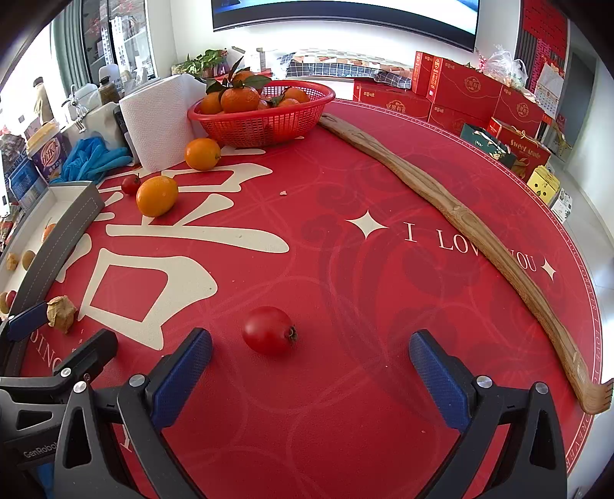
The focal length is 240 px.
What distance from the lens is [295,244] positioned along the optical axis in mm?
151

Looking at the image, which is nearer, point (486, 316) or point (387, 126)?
point (486, 316)

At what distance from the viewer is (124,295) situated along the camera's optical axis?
126 mm

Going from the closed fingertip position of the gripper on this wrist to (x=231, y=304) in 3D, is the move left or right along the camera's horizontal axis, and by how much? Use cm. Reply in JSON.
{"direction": "left", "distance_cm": 4.4}

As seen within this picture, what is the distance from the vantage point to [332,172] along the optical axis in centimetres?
20.1

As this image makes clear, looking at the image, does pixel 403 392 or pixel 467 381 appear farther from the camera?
pixel 403 392

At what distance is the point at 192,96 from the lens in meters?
0.20

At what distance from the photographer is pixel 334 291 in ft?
0.43

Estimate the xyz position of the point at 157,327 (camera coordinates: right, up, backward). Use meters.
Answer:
(-0.089, -0.038, -0.115)

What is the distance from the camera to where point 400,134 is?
26.6 cm

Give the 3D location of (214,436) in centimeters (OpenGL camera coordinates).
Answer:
(-4.5, -8.3, -8.4)

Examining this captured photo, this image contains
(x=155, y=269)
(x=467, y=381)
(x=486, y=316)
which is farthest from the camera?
(x=155, y=269)

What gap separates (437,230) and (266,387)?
6.18 inches

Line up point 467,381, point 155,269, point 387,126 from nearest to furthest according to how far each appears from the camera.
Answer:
point 467,381, point 155,269, point 387,126

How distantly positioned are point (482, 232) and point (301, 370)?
16.5cm

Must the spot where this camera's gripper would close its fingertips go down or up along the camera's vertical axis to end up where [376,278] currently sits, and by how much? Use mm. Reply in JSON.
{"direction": "up", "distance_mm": 27}

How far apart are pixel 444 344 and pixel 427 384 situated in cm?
3.5

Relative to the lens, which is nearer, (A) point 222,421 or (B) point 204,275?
(A) point 222,421

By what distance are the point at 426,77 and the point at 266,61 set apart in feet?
3.54

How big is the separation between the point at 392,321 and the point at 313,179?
0.13 m

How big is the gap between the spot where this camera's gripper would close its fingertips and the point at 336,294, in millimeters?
24

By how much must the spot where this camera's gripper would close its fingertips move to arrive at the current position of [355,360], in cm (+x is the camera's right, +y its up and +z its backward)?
(2.2, -1.2, 2.1)

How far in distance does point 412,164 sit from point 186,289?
0.22 m

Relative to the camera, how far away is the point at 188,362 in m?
0.08

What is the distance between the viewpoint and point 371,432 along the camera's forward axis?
8.7 cm

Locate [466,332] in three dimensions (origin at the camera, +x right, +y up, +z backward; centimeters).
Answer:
(9.2, -4.1, -11.4)

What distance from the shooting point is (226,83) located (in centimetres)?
20.5
